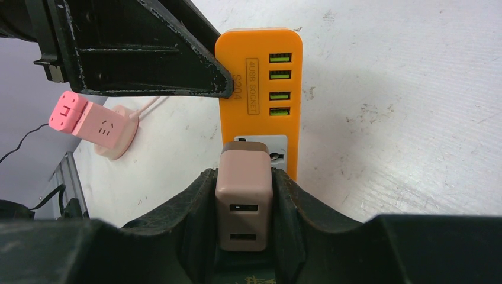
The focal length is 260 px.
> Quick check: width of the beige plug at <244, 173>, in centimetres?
About 2.5 cm, judging by the image.
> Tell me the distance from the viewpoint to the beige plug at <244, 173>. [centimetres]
The beige plug at <244, 173> sits about 11.9 cm away.
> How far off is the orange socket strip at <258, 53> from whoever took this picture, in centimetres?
The camera is 14.1 cm from the orange socket strip at <258, 53>.
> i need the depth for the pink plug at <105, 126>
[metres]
Looks like 0.418 m.
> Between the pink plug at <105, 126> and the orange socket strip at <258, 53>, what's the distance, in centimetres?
Close to 36.8 cm.
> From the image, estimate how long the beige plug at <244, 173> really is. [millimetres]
close to 55 mm
